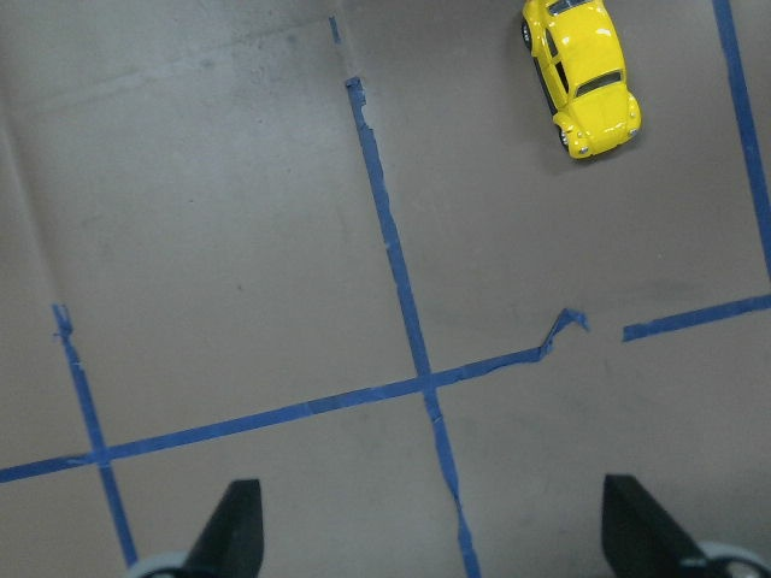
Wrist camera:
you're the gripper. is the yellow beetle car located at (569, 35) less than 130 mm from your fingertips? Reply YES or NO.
NO
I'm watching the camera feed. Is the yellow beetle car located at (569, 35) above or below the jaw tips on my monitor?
above
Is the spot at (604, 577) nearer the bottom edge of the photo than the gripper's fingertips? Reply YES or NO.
YES
